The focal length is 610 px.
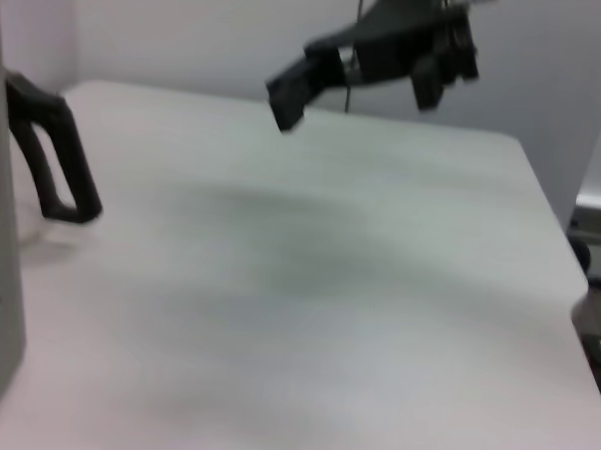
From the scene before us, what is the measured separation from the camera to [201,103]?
80.4 centimetres

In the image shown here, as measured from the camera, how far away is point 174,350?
13.55 inches

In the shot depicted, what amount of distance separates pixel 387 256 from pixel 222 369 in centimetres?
18.0

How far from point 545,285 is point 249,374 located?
24.0 cm

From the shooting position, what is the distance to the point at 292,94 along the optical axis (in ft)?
0.999

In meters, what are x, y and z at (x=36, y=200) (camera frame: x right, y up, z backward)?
(-0.218, 0.020, -0.501)

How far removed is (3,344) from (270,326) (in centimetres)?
14.9

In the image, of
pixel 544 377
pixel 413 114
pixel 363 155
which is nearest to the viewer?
pixel 544 377

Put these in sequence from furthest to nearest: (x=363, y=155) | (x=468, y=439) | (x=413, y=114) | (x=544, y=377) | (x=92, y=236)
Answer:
(x=413, y=114) → (x=363, y=155) → (x=92, y=236) → (x=544, y=377) → (x=468, y=439)

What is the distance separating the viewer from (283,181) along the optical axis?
58.1 cm

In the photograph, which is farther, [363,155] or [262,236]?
[363,155]

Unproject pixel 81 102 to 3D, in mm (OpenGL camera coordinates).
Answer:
(-275, 154, -763)

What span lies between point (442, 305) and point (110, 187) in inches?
12.05

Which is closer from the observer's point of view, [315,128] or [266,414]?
[266,414]

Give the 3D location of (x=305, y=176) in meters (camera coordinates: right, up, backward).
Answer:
(0.005, 0.048, -0.599)

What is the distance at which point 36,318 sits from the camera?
0.362 meters

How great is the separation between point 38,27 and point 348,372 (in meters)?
0.638

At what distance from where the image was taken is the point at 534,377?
13.85 inches

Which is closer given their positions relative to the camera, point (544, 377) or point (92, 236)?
point (544, 377)

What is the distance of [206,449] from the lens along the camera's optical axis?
283 millimetres

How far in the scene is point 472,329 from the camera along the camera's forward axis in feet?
1.278

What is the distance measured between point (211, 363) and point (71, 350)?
7.9 cm

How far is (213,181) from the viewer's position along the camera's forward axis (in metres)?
0.568
